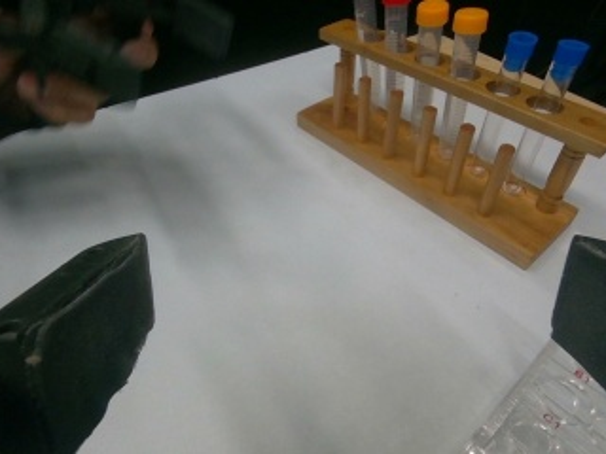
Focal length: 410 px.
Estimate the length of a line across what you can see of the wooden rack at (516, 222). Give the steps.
Actual size ≈ 20.9 cm
Edges: (341, 58), (566, 190)
Apparent size = sqrt((566 - 341)^2 + (190 - 58)^2) = 261 px
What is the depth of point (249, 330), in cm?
24.9
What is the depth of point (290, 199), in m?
0.329
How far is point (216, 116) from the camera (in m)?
0.417
